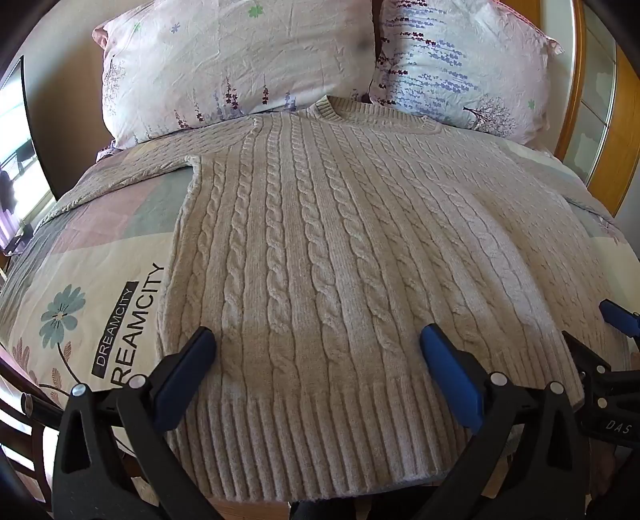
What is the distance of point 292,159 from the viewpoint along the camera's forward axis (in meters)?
0.243

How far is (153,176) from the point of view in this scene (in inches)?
10.11

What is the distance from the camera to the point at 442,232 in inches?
6.69

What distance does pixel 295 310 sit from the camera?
129mm

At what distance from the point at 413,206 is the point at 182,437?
0.223 meters

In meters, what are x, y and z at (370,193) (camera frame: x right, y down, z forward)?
(0.045, -0.059, 0.202)

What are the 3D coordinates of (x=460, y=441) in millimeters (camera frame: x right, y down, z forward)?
(67, 84, 77)

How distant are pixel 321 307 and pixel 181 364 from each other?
77 mm

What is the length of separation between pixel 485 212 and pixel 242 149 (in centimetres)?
27.8

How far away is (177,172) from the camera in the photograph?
25.8 centimetres

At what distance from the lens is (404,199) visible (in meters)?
0.198

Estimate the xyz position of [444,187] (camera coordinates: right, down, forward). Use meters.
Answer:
(0.125, -0.074, 0.213)

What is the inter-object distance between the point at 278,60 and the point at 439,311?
42.1 cm

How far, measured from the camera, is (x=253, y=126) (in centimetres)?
32.3

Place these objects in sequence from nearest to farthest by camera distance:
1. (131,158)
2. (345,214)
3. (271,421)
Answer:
(271,421)
(345,214)
(131,158)

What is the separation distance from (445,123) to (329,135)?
0.993 feet

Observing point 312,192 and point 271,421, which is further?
point 312,192

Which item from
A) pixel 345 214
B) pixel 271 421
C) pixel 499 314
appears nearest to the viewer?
pixel 271 421

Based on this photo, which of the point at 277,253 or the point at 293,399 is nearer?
the point at 293,399

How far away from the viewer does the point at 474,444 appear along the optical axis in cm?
4.1

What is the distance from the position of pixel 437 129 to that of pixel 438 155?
0.119 m

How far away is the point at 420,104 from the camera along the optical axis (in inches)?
15.12

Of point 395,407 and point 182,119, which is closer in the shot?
point 395,407
